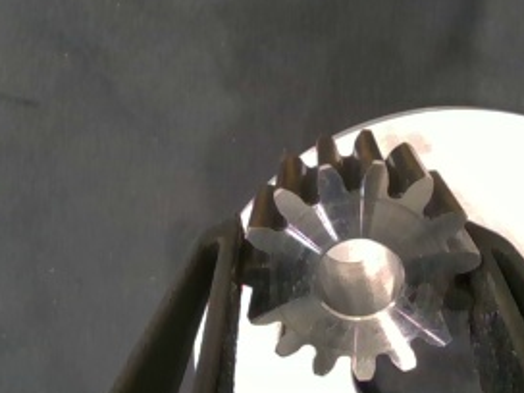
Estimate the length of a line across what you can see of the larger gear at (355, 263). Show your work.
Real size ≈ 4.6 cm
Opposite edges: (315, 370), (399, 146)
Size in the image = sqrt((399 - 315)^2 + (370 - 146)^2) = 239 px
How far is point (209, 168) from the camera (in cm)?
16.1
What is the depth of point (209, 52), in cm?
15.1
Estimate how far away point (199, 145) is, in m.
0.159
